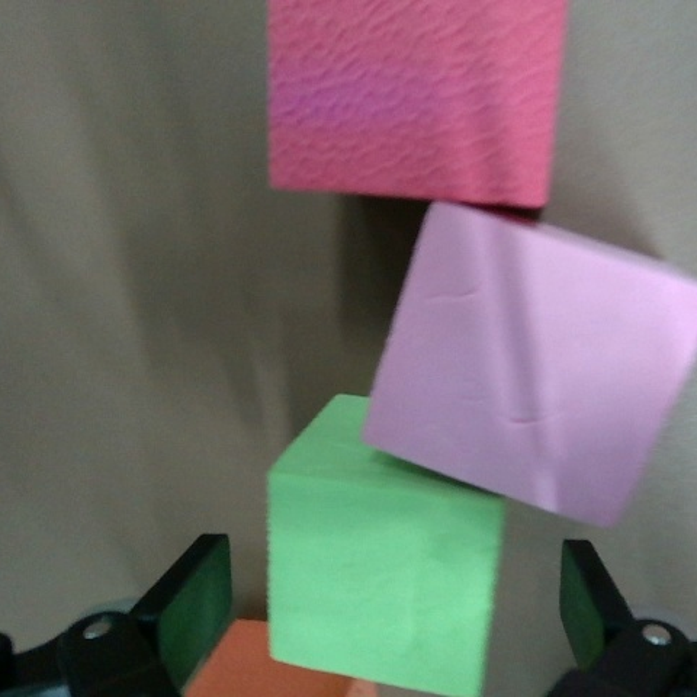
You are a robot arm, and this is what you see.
- For someone opposite the camera, to bring the tilted pink cube at x=543, y=362 closer to the deep pink cube at x=414, y=93, should I say move it to your right or left?
= right
- A card covers exactly one half of the image, left or right. Which half must it be if the tilted pink cube at x=543, y=362 is hidden?
= right
- Suppose a haze effect is added that grows stronger toward the top of the picture; which of the deep pink cube at x=414, y=93 or the tilted pink cube at x=543, y=362 looks hazier?
= the deep pink cube
- Turn the image a quarter turn counterclockwise. Which of the green block at x=382, y=574 or the tilted pink cube at x=543, y=362 would then be further left?
= the tilted pink cube
